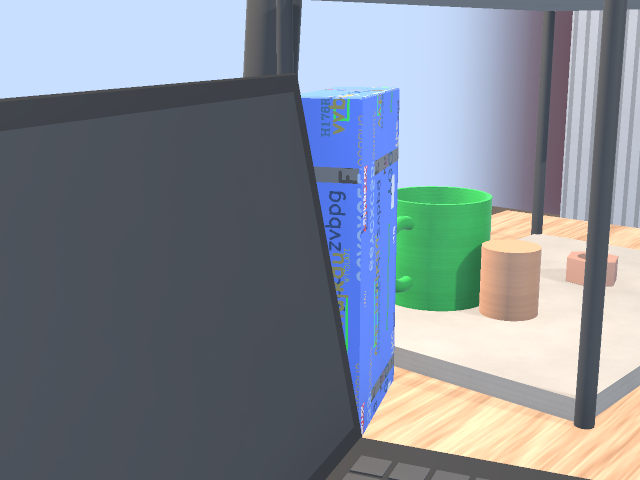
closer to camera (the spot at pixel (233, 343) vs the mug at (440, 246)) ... The spot at pixel (233, 343)
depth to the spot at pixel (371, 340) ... 0.48 m
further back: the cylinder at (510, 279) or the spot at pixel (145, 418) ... The cylinder at (510, 279)
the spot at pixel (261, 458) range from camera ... 0.35 m
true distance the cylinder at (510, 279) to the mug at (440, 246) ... 0.06 m
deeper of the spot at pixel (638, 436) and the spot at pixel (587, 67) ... The spot at pixel (587, 67)
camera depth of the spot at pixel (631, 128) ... 1.18 m
